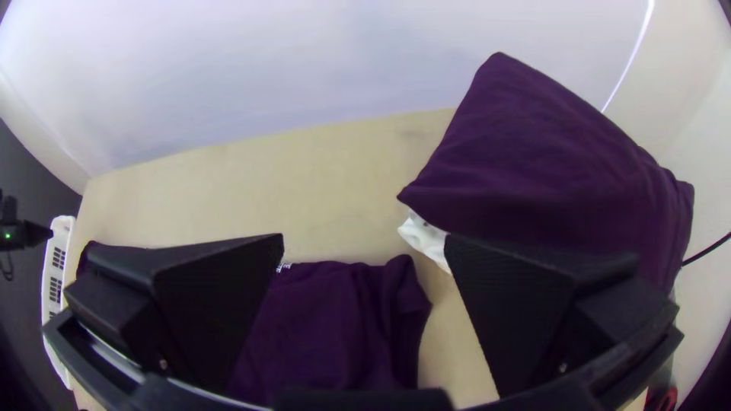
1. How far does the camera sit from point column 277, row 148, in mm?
362
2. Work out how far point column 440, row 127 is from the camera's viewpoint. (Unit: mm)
342
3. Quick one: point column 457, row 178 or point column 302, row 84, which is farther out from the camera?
point column 302, row 84
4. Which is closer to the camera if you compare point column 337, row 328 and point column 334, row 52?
point column 337, row 328
